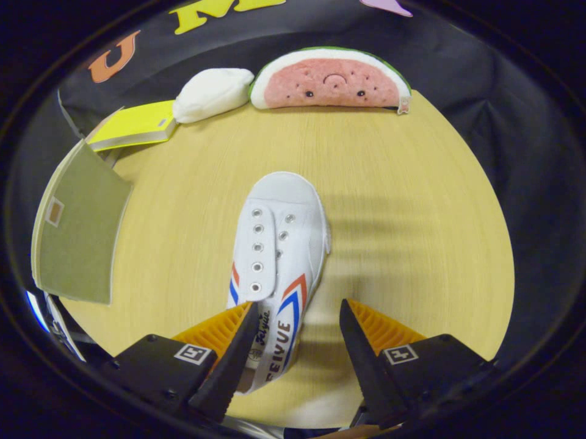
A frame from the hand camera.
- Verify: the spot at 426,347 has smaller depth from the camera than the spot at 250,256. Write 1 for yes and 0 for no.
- 1
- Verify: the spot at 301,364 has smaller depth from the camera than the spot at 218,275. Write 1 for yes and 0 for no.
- 1
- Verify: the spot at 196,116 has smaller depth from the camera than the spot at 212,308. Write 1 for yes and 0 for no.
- 0
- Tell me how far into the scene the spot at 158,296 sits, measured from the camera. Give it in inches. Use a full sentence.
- The estimated depth of the spot at 158,296 from the camera is 7.7 in.
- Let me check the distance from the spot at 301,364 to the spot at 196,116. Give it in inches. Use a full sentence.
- The segment joining the spot at 301,364 and the spot at 196,116 has a length of 19.1 in.
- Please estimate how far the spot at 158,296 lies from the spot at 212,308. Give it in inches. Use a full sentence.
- The spot at 158,296 and the spot at 212,308 sit about 3.6 in from each other.
